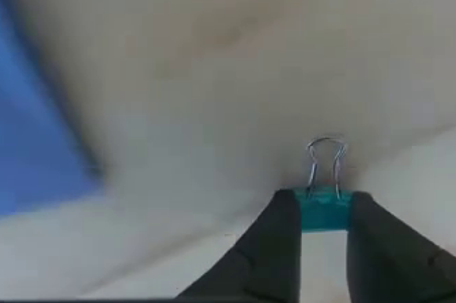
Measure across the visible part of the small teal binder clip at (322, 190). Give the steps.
True size ≈ 2.2 cm
Opposite edges: (318, 138), (326, 230)
Apparent size = sqrt((326 - 318)^2 + (230 - 138)^2) = 92 px
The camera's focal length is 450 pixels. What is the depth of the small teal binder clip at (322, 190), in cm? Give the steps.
Depth = focal length * true size / apparent size = 450 * 2.2 / 92 = 10.8 cm
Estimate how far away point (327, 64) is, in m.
0.09
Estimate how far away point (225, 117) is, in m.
0.09
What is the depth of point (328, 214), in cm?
10.5
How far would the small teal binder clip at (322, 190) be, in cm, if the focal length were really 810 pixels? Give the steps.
Depth = focal length * true size / apparent size = 810 * 2.2 / 92 = 19.4 cm
